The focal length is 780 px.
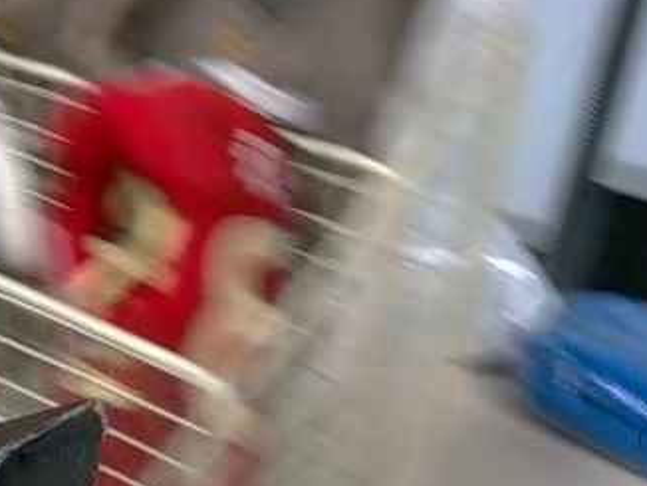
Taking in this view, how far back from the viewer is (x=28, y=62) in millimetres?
278

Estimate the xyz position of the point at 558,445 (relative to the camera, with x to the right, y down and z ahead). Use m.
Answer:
(0.138, 0.120, 0.442)

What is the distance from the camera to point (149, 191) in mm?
186

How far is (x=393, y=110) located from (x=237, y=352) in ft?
0.273

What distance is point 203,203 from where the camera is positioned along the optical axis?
0.610 ft

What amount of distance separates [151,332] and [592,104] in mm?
652

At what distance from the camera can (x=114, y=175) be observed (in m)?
0.187

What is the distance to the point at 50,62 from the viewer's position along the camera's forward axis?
27.6 centimetres

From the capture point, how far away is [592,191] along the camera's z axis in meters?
0.778

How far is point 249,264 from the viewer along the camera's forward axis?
0.193 metres

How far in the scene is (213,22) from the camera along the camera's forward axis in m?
0.247

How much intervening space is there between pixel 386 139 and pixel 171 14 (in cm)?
7.8

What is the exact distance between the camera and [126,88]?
0.185 m

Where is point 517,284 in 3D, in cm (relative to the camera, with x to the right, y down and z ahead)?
(12.4, 2.8, 49.8)

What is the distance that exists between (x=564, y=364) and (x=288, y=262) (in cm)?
29.2

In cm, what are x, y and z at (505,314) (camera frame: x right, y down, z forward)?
(11.5, 4.6, 48.9)

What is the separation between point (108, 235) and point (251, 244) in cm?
3.7
